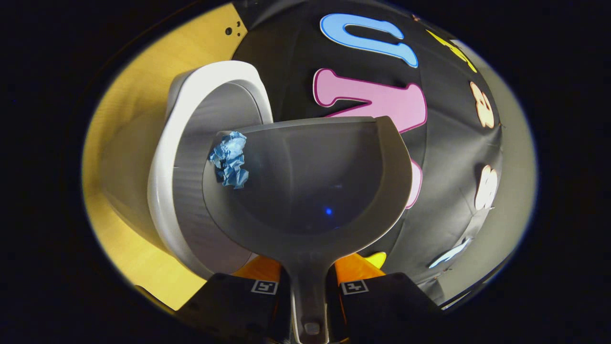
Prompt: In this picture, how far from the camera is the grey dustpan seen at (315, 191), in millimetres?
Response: The grey dustpan seen at (315, 191) sits about 153 mm away.

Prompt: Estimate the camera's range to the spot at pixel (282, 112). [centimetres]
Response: I'd estimate 33.8 cm.

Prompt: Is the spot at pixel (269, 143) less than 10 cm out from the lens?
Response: No

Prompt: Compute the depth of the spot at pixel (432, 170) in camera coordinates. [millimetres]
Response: The depth is 298 mm.

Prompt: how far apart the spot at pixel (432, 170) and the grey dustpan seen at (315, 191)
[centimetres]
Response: roughly 35.4 cm

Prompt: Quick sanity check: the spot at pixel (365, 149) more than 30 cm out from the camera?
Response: No

